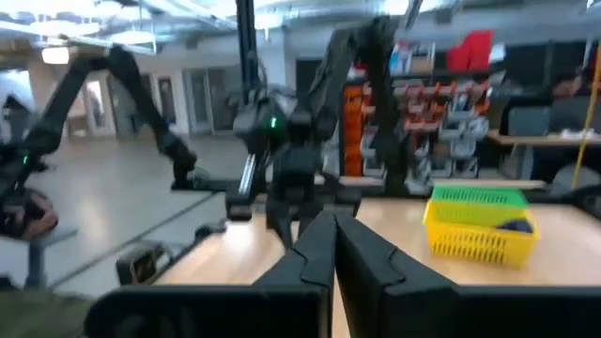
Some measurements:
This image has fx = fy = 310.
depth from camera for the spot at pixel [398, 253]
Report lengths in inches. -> 2.9 in
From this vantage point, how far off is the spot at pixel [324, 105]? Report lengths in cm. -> 48.3 cm
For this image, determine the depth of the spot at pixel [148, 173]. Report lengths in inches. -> 146.9 in
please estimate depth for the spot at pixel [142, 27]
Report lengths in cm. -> 400.7 cm
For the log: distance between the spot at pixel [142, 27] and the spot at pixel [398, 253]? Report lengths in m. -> 4.869 m
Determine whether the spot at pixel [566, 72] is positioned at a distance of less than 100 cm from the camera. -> no
